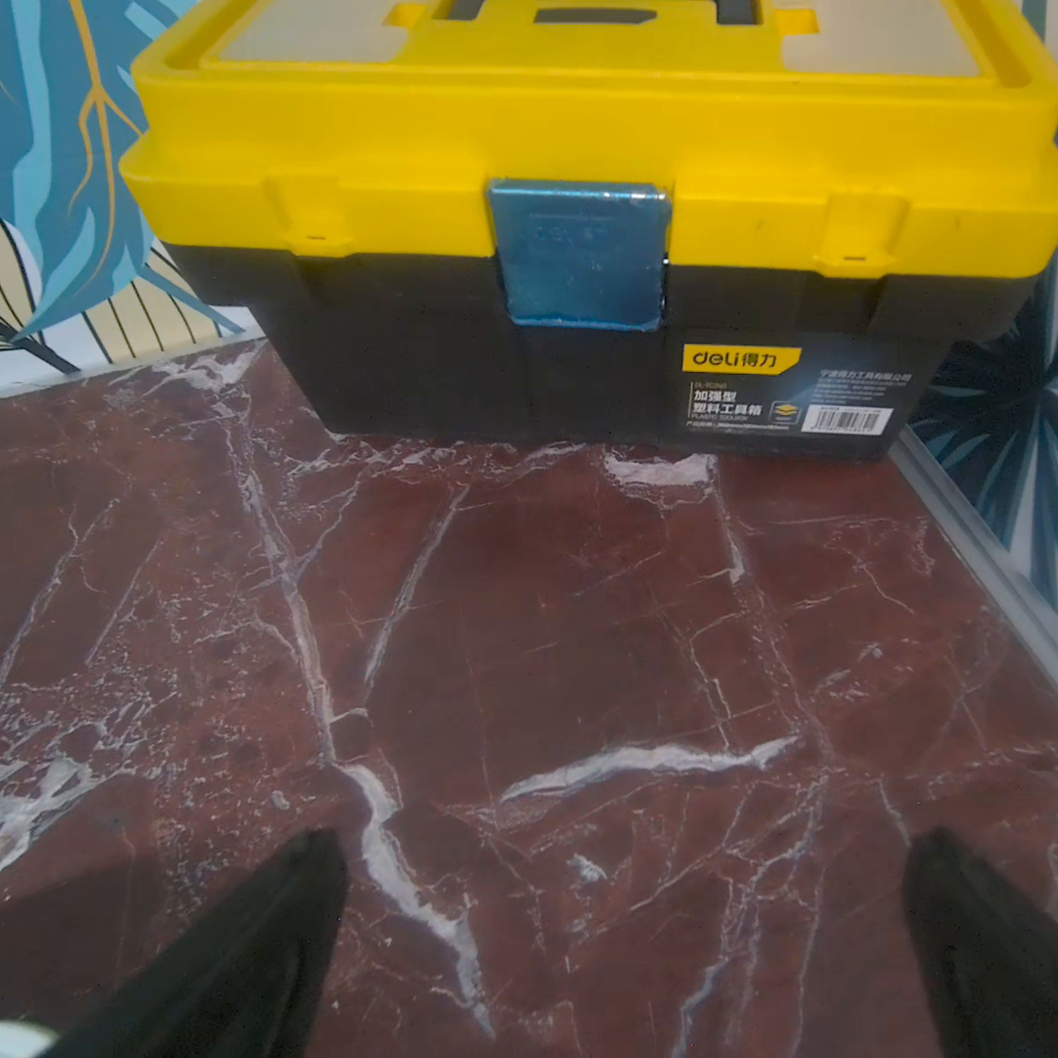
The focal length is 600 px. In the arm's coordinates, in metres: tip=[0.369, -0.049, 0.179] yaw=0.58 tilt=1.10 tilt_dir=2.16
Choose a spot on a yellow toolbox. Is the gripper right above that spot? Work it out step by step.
Yellow toolbox: at (672, 222)
Where the gripper would land: (627, 938)
Error right in the picture ≈ 0.017 m
Error up in the picture ≈ 0.196 m
Picture right, in the arm's axes = (cos(yaw), sin(yaw)) = (cos(0.58), sin(0.58)) = (0.836, 0.548)
Picture up, in the arm's axes = (-sin(yaw), cos(yaw)) = (-0.548, 0.836)
Move = error right × picture right + error up × picture up = 0.017 × (0.836, 0.548) + 0.196 × (-0.548, 0.836) = (-0.093, 0.173) m
New position = tip + move = (0.369, -0.049) + (-0.093, 0.173) = (0.276, 0.124) m
Length of the move = √((-0.093)² + 0.173²) = 0.196 m
Lined up (within 0.02 m)? 0.196 ≥ 0.02, so no
